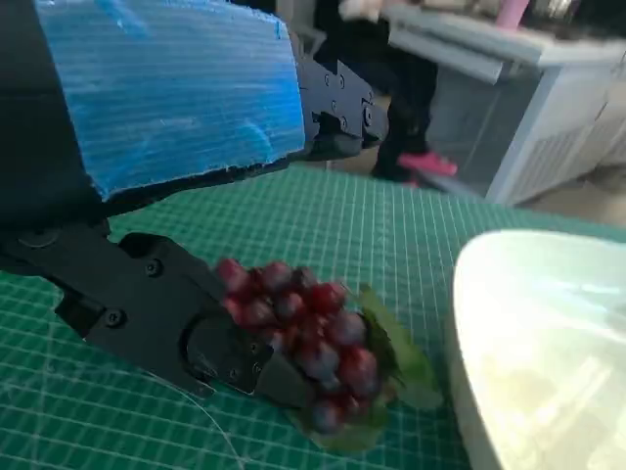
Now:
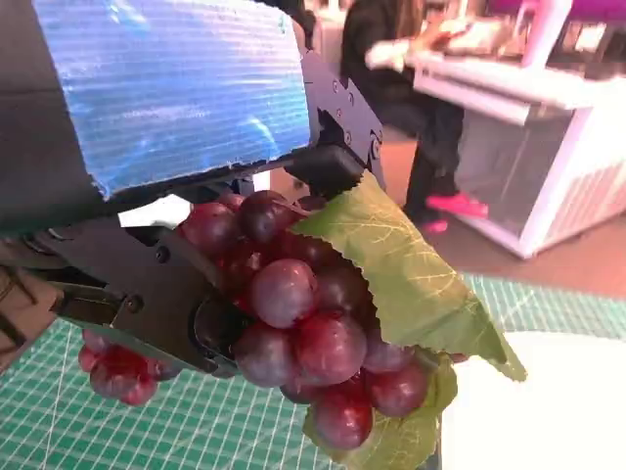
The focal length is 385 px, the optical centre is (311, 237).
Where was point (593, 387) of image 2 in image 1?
[574, 283]
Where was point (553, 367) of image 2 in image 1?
[541, 264]
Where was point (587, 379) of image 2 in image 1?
[569, 276]
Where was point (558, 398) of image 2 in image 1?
[544, 293]
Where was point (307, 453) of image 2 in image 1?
hidden
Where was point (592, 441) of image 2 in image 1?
[573, 326]
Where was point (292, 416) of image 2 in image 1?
hidden
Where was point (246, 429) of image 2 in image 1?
hidden
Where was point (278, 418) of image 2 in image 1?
hidden
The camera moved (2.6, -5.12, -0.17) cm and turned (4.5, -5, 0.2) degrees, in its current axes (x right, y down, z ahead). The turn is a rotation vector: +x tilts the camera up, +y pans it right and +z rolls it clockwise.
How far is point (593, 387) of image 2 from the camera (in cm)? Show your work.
Match in image 1: (574, 283)
Lens distortion: small
Without the rotation = (574, 283) rotated by (-4.5, 5, -0.2) degrees = (631, 317)
Shift in y = 317 - 387 = -70 px
Pixels from centre = 317 - 237 = 80 px
Depth = (focal length * move down - pixels from centre * move ahead) / shift = (385 * (-5.12) - 80 * (-0.17)) / (-70) = (-1971.2 - (-13.6)) / (-70) = -1957.6 / (-70) = 28.0 cm
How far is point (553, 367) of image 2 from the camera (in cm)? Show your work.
Match in image 1: (541, 264)
Lens distortion: small
Without the rotation = (541, 264) rotated by (-4.5, 5, -0.2) degrees = (592, 296)
Shift in y = 296 - 367 = -71 px
Pixels from centre = 296 - 237 = 59 px
Depth = (focal length * move down - pixels from centre * move ahead) / shift = (385 * (-5.12) - 59 * (-0.17)) / (-71) = (-1971.2 - (-10.03)) / (-71) = -1961.17 / (-71) = 27.6 cm
